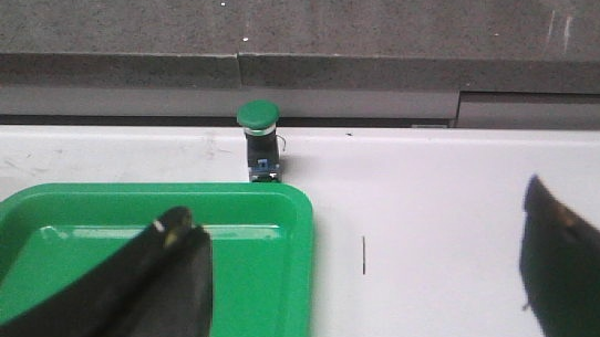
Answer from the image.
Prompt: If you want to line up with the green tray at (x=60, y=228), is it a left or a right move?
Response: Left.

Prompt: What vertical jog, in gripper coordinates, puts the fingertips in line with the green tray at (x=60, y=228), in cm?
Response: The gripper should go 20.3 centimetres down.

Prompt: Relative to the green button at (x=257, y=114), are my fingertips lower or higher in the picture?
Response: The fingertips are lower in the picture.

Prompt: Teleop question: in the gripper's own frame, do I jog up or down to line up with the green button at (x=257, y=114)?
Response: You'd move down.

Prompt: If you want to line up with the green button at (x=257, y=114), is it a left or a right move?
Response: Confirmed: left.

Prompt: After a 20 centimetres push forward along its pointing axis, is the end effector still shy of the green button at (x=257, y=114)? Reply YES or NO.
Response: YES

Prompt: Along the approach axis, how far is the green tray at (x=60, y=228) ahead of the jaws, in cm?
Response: 30.1 centimetres or so.

